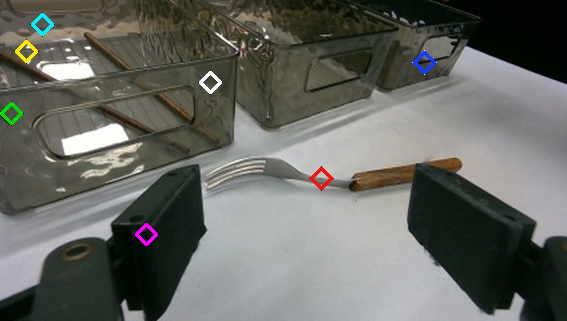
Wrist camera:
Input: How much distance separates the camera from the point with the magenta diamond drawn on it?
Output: 6.3 cm
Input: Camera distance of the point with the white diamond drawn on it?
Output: 18.8 cm
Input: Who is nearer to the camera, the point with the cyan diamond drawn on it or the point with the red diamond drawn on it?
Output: the point with the red diamond drawn on it
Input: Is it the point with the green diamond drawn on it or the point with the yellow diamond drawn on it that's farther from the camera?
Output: the point with the yellow diamond drawn on it
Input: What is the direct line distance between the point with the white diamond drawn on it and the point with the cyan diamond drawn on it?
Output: 27.2 cm
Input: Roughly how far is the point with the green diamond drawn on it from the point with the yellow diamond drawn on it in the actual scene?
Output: 24.8 cm
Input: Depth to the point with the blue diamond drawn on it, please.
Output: 35.0 cm
